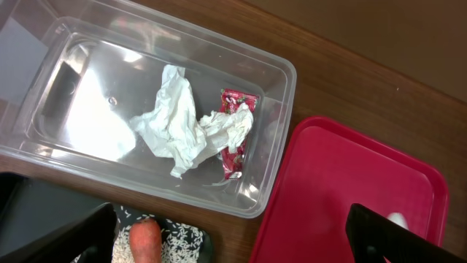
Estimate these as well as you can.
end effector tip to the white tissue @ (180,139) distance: 22.3 cm
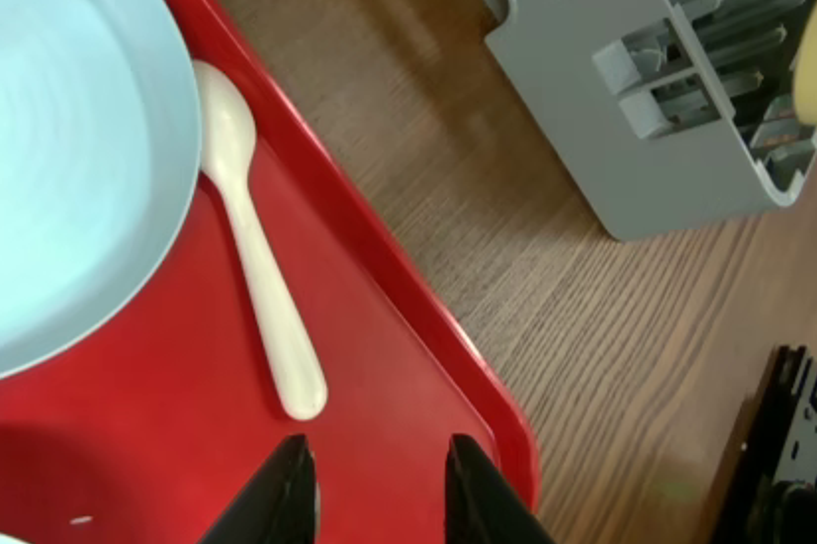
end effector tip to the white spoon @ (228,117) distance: 19.9 cm
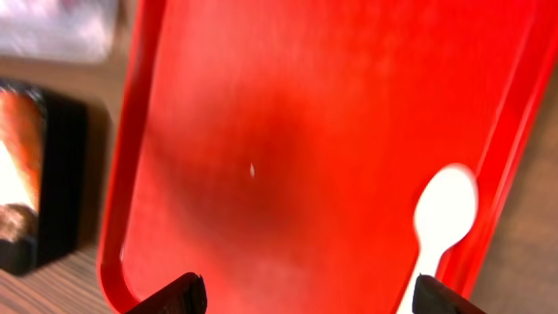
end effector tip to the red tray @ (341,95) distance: 15.9 cm
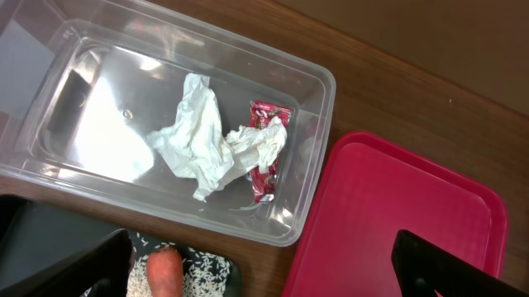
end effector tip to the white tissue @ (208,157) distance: 21.9 cm
